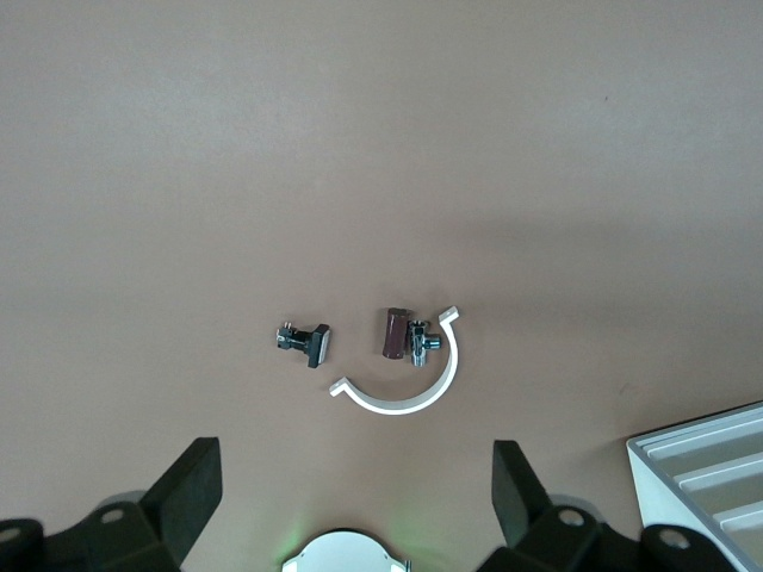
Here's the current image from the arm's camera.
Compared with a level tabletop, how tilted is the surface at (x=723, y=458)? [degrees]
About 76 deg.
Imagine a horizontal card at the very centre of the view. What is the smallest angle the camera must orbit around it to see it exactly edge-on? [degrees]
About 75 deg.
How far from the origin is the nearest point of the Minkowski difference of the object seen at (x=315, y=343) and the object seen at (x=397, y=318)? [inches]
About 2.7 in.
